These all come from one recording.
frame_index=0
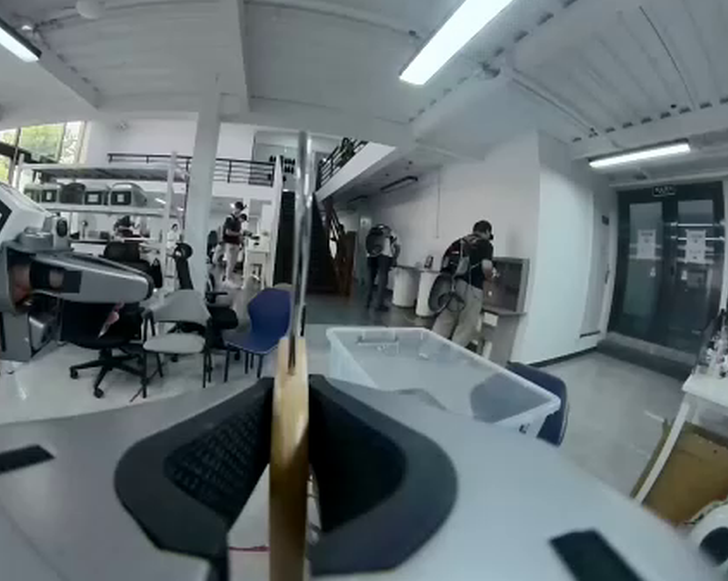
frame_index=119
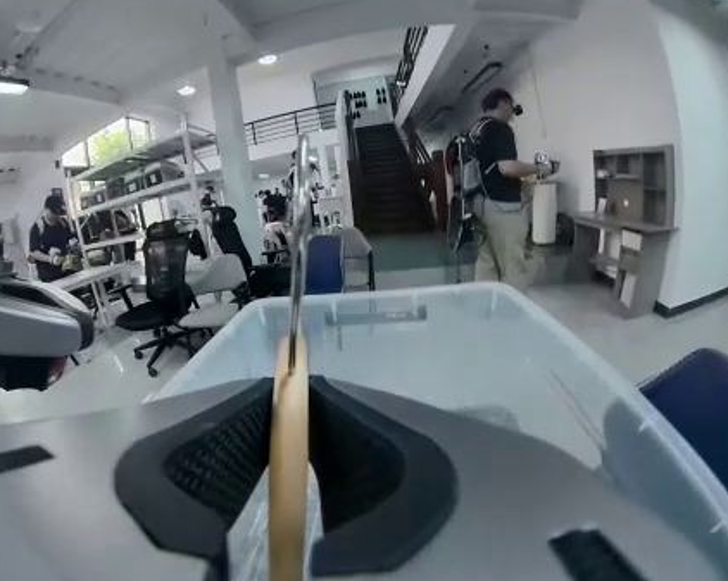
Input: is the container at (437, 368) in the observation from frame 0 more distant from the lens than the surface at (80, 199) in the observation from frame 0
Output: No.
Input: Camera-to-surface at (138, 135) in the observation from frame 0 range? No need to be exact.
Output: 14 ft.
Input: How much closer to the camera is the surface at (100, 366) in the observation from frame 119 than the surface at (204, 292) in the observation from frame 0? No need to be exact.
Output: 3 ft.
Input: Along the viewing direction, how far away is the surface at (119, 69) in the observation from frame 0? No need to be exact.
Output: 4 ft.
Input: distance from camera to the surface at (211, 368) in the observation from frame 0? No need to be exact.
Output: 7 ft.
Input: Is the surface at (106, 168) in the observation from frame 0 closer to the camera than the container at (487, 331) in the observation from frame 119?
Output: No.
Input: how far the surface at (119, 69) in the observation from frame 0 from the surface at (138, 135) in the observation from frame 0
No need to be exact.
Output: 15 ft.
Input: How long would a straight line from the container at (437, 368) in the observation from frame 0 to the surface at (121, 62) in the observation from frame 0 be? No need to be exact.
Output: 11 ft.
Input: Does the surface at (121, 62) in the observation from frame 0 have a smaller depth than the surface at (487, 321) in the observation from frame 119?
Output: No.
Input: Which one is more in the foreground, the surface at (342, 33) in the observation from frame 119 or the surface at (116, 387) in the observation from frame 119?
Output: The surface at (116, 387) in the observation from frame 119.
